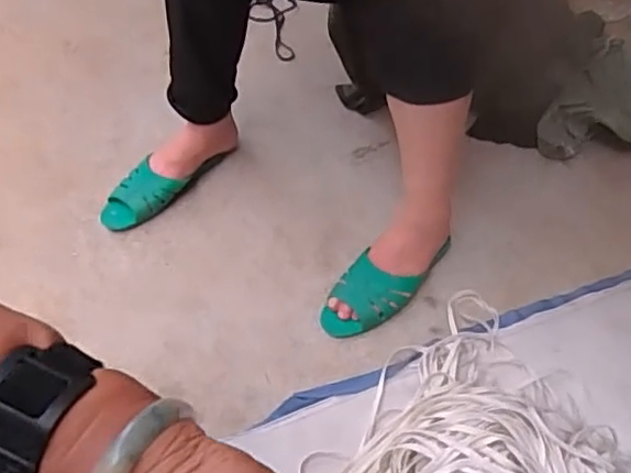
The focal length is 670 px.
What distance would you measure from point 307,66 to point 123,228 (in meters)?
0.51

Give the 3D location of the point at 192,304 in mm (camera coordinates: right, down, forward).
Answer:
(-170, 93, 963)

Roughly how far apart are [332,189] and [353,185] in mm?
36

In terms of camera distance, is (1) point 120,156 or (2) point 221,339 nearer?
(2) point 221,339

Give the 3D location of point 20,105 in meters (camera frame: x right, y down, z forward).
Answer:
(-0.576, -0.260, 1.357)

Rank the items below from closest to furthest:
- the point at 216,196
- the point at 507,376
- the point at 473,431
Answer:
1. the point at 473,431
2. the point at 507,376
3. the point at 216,196

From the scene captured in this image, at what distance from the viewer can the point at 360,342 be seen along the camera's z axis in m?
0.92

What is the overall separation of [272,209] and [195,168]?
0.14m

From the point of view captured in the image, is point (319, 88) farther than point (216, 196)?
Yes

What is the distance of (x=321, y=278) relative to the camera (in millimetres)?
999

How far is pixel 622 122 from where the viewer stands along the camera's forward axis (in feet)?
3.58

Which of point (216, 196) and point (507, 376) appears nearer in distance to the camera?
point (507, 376)

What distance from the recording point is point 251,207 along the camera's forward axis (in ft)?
3.65

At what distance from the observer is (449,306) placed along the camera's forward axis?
0.94 m

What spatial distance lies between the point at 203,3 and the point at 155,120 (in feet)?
1.11

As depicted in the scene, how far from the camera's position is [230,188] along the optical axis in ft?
3.79

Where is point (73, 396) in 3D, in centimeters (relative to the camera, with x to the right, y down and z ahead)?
(-9.8, 6.5, 28.7)

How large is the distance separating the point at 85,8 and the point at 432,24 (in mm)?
893

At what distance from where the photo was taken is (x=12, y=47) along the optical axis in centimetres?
148.2

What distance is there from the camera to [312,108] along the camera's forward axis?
1258 mm

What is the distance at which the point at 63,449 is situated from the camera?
0.28 m

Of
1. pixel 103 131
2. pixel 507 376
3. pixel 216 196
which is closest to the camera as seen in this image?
pixel 507 376

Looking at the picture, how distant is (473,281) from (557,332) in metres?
0.14
